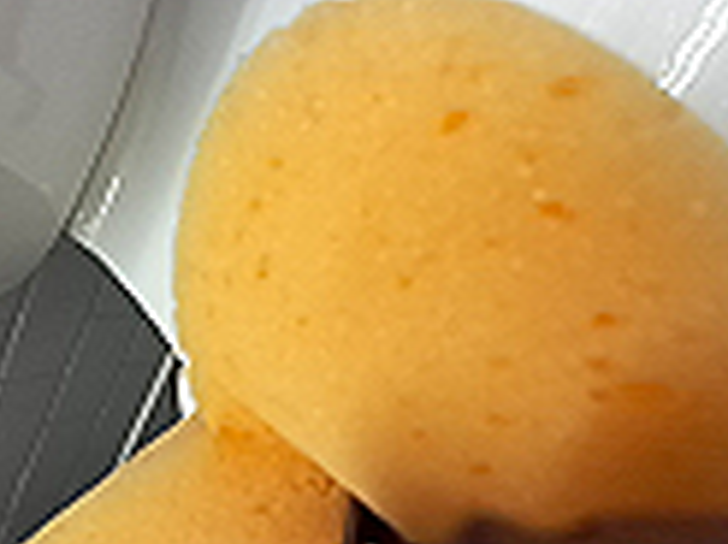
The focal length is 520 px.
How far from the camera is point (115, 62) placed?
258mm

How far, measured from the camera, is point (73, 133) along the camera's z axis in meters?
0.262

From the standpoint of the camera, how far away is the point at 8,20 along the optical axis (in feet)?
0.721

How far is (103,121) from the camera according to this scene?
10.55 inches

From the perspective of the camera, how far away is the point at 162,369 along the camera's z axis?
74.4 centimetres

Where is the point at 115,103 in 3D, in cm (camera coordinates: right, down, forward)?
(-13.4, -9.1, 26.7)

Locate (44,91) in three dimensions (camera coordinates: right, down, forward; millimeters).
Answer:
(-159, -90, 244)

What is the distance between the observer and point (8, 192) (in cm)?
25.6

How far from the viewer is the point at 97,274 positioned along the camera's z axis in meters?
0.557

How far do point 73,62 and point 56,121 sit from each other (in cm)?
3.1

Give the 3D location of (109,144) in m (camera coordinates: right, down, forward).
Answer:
(-0.141, -0.071, 0.276)

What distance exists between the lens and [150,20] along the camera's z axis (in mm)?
261

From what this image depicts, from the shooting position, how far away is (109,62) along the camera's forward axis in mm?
256
